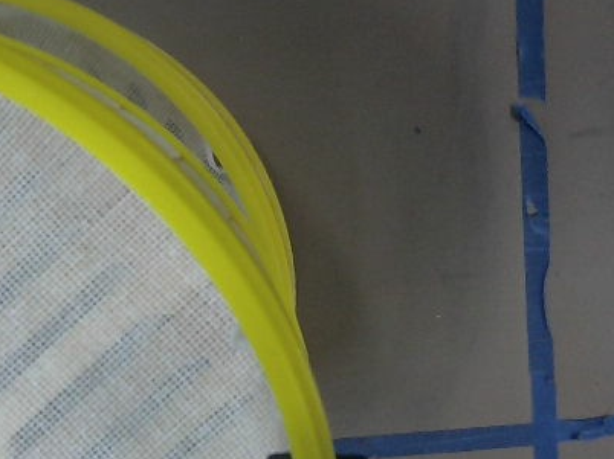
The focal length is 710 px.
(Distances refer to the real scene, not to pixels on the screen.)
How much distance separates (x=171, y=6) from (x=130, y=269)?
0.448ft

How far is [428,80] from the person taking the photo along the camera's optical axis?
0.877 feet

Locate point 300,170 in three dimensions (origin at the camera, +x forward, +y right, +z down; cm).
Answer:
(27.1, -0.3, -2.3)

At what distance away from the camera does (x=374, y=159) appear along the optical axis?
0.271 m

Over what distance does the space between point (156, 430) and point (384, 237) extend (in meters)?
0.134

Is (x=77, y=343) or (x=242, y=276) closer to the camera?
(x=242, y=276)

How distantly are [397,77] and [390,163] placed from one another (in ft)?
0.107

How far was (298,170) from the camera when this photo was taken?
27.1 centimetres

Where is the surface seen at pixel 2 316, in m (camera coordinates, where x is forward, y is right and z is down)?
(0.165, -0.073, 0.021)

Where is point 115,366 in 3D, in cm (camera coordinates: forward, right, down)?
(16.6, -4.6, 3.3)

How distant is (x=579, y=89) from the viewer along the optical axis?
0.269 m

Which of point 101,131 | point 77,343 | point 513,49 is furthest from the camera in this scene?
point 513,49

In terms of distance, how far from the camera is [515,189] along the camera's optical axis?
0.275 m

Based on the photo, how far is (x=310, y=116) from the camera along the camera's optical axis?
10.56 inches

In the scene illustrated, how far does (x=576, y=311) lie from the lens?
0.927ft

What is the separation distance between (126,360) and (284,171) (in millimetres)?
123

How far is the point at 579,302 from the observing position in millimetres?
282

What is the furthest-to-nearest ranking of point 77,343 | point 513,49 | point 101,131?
point 513,49 → point 77,343 → point 101,131

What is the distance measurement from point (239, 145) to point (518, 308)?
127 mm

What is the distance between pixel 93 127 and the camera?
0.393 feet

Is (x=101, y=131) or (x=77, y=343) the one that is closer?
(x=101, y=131)

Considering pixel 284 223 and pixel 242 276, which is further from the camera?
pixel 284 223

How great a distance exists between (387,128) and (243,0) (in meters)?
0.072
